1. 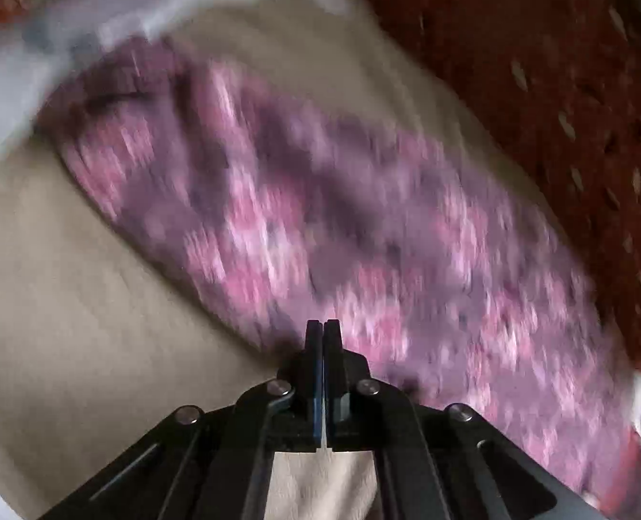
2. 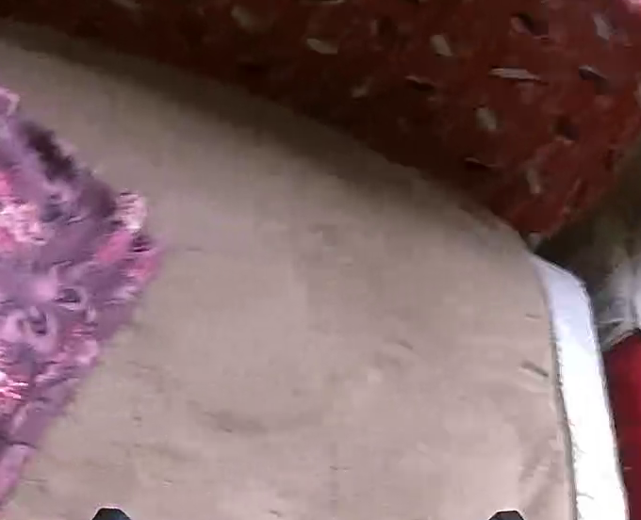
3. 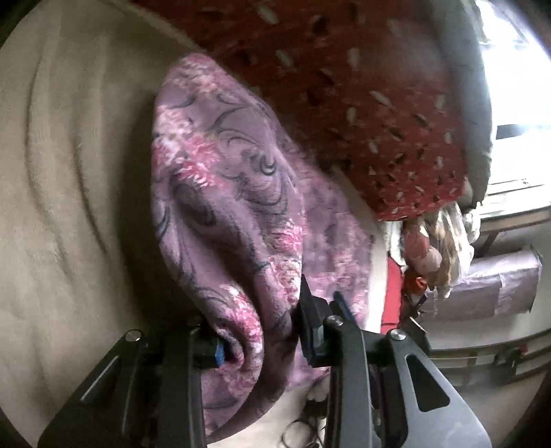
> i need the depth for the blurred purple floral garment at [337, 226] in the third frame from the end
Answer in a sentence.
That's 16.4 centimeters.
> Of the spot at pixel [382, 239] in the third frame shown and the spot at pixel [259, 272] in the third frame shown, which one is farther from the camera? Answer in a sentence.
It's the spot at pixel [382, 239] in the third frame shown.
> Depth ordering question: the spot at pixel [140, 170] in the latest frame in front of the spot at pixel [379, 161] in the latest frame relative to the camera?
yes
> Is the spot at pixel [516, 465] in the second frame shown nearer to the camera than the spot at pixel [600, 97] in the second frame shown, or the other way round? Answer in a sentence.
The spot at pixel [516, 465] in the second frame shown is closest.
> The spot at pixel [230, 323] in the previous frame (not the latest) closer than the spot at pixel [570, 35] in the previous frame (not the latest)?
yes
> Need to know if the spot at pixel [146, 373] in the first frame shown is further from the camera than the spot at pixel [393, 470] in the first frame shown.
yes
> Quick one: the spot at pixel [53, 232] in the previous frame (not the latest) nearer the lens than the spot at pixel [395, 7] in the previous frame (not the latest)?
yes
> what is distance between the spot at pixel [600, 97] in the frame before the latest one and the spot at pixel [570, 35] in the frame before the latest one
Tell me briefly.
Approximately 8.0 centimeters.
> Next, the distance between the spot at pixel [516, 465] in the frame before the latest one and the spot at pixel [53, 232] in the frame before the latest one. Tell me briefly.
31.1 centimeters or so.
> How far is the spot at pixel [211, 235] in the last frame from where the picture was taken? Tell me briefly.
Close to 9.0 centimeters.
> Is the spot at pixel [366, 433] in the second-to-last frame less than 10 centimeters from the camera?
no
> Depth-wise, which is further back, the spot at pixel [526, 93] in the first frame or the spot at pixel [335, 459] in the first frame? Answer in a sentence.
The more distant is the spot at pixel [526, 93] in the first frame.
